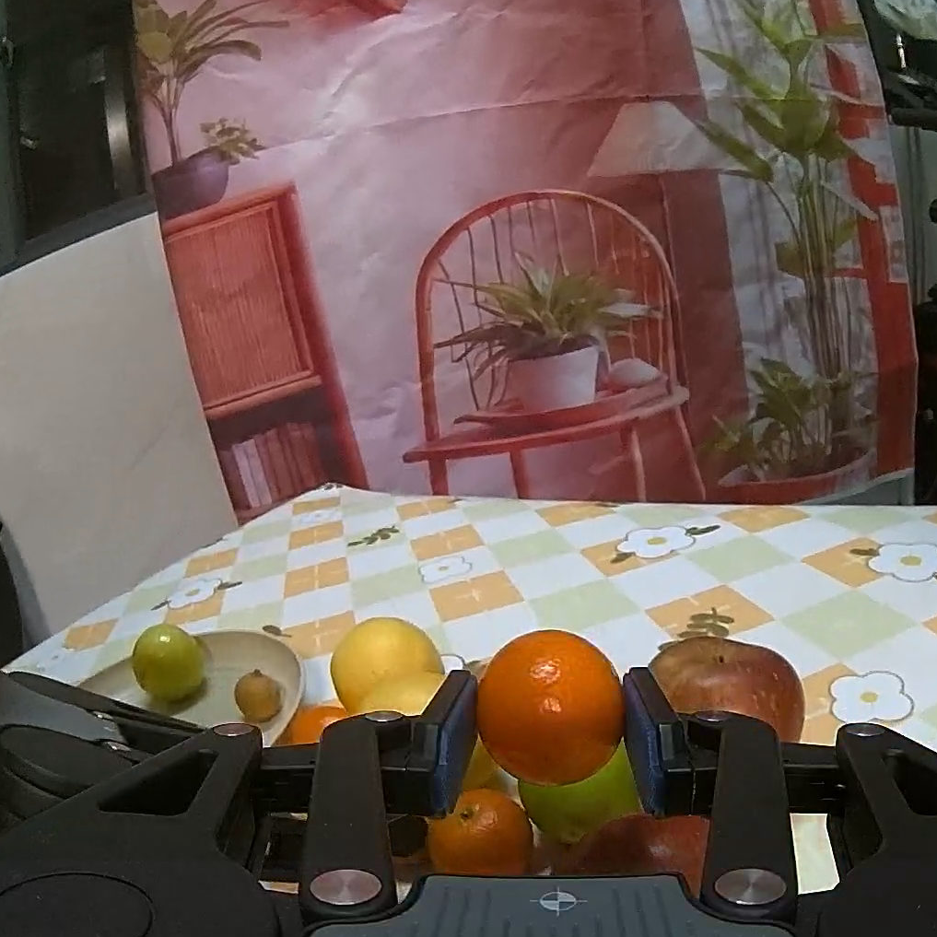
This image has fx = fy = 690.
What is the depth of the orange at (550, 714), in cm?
14.3
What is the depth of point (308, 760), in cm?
8.9
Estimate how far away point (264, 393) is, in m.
0.928
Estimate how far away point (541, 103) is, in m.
0.896
